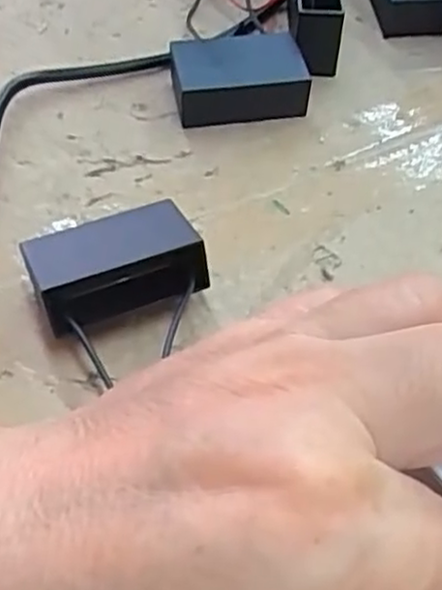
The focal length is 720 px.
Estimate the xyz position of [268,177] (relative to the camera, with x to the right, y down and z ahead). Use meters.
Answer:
(0.017, -0.042, 0.260)

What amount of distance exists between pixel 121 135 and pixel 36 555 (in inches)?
7.23

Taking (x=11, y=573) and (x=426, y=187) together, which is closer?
(x=11, y=573)

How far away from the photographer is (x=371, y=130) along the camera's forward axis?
0.898ft

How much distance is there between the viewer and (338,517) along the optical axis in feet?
0.34

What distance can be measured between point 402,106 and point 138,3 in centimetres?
12.4

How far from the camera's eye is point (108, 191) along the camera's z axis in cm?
25.4

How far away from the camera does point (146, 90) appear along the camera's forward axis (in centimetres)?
28.5

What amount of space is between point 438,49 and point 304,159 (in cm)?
9.3

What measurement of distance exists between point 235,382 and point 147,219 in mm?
111

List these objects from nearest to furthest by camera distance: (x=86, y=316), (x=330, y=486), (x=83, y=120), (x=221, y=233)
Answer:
(x=330, y=486)
(x=86, y=316)
(x=221, y=233)
(x=83, y=120)

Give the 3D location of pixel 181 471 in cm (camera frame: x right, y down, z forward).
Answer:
(-0.6, 2.7, 11.1)

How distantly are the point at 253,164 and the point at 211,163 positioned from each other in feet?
0.05

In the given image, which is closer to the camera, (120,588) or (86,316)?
(120,588)

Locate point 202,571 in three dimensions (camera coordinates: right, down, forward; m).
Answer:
(-0.003, 0.040, 0.103)

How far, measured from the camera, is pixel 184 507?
10.8cm

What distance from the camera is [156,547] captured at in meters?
0.11

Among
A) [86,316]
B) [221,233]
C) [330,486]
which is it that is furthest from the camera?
[221,233]

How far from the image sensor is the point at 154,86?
287 millimetres

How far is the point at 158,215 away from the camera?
226 millimetres

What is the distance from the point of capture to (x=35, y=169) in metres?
0.26

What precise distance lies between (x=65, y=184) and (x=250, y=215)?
0.07m

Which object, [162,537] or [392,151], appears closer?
[162,537]
